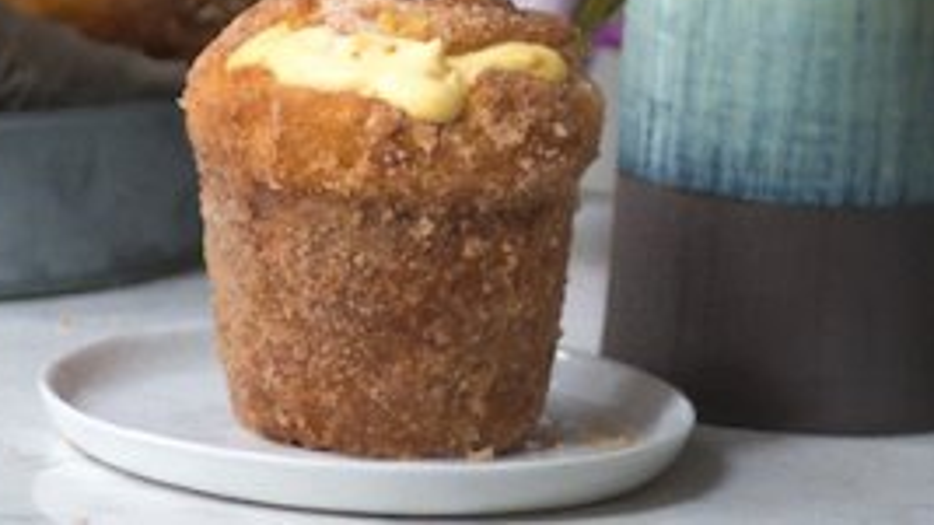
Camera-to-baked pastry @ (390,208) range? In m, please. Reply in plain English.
The camera is separated from the baked pastry @ (390,208) by 1.24m.
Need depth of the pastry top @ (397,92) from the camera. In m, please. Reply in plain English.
The camera depth at the pastry top @ (397,92) is 1.24m.
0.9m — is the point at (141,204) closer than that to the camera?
Nope
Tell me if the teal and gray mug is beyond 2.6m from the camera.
Nope
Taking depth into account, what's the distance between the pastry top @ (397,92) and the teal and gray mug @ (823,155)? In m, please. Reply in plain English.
From the pastry top @ (397,92) to the teal and gray mug @ (823,155) it is 0.11m.
